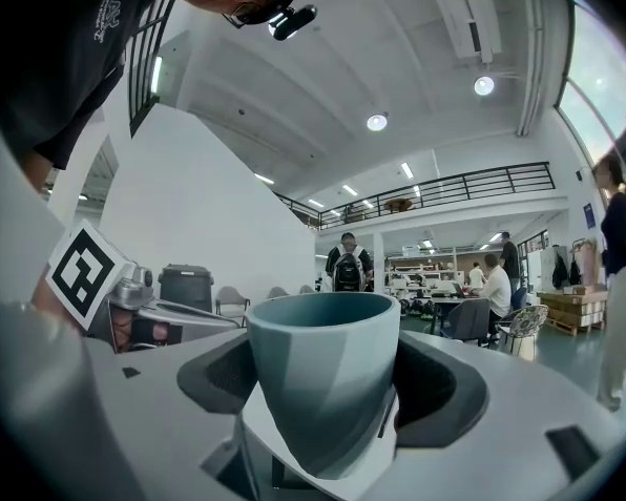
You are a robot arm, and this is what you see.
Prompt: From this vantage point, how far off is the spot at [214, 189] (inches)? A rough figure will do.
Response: About 88in

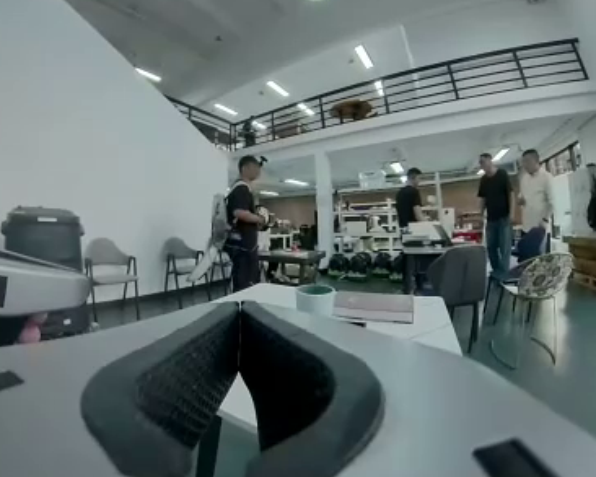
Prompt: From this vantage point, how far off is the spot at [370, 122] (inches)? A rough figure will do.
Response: About 156in

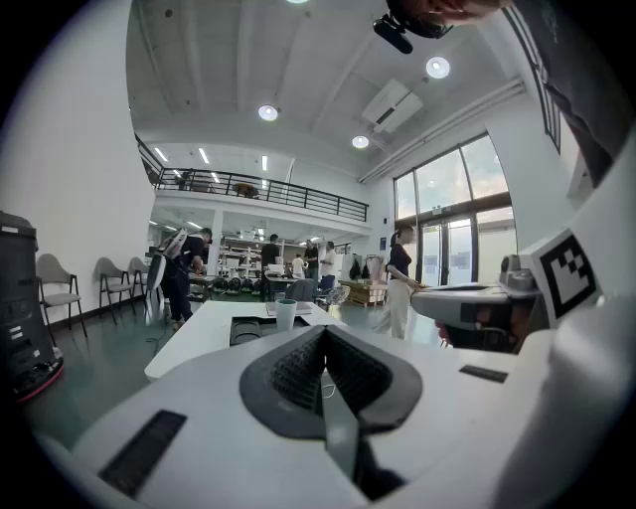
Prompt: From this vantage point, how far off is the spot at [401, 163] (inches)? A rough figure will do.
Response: About 169in

